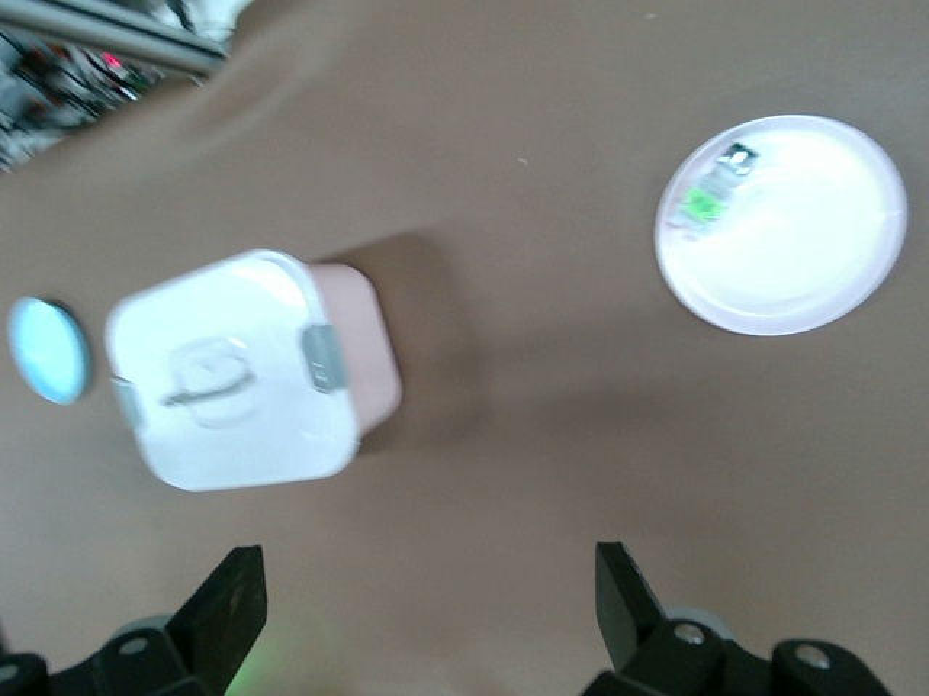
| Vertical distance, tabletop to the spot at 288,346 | 15.3 centimetres |
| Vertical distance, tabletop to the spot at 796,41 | 0.0 centimetres |
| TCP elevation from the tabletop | 43.9 centimetres |
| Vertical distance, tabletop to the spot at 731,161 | 2.6 centimetres |
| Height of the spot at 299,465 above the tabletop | 14.9 centimetres |
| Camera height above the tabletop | 56.7 centimetres |
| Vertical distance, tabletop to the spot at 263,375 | 15.3 centimetres |
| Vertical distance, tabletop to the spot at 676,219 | 1.6 centimetres |
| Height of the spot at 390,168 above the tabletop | 0.0 centimetres |
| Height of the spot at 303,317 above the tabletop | 15.3 centimetres |
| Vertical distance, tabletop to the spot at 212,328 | 15.2 centimetres |
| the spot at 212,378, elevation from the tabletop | 15.2 centimetres |
